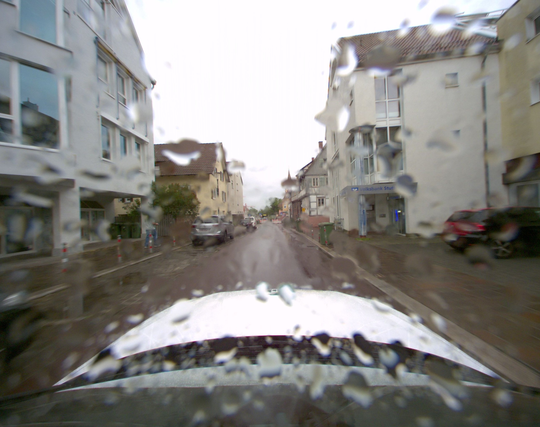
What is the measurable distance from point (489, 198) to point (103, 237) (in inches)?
866

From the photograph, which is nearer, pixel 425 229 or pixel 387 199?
pixel 425 229

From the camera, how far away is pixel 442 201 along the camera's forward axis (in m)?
10.5

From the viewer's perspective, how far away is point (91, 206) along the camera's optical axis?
39.9ft

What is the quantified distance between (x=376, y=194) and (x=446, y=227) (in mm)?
6361

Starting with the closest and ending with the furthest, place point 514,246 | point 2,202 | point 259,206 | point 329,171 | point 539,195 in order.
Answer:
1. point 514,246
2. point 2,202
3. point 539,195
4. point 329,171
5. point 259,206

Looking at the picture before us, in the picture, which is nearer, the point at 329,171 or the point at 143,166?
the point at 143,166

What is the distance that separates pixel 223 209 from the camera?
28.7m

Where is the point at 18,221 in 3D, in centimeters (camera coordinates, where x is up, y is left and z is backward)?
(-40, 1131, -894)

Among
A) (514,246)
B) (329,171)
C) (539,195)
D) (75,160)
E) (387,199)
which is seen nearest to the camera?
(514,246)

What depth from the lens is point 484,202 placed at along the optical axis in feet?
33.7

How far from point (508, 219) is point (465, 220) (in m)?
1.12

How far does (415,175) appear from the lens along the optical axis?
35.0 ft

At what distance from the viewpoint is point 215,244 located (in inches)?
423

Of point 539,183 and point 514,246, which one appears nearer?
point 514,246

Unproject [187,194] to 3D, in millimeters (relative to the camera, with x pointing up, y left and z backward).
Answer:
(1313, 6260, -14690)

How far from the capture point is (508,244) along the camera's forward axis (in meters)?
5.83

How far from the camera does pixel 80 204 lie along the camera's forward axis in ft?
29.3

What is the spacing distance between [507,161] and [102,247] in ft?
66.7

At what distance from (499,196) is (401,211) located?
4.29 metres

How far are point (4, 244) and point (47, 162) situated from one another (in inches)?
189

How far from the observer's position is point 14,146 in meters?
6.09

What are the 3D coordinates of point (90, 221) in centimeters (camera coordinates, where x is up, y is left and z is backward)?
(-55, 1084, -1198)
